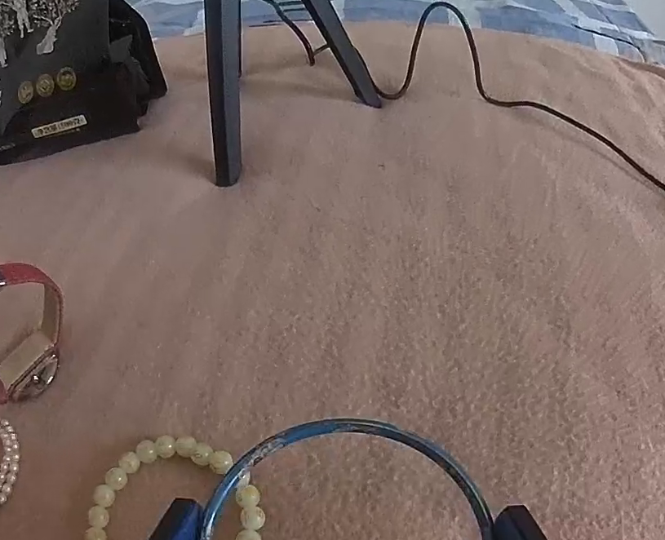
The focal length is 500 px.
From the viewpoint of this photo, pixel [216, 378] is 18.1 centimeters away.
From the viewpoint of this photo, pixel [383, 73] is 34.9 centimeters away.
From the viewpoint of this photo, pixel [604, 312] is 19.0 centimeters away.
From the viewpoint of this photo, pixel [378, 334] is 19.0 centimeters away.
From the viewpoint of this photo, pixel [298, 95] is 33.4 centimeters away.
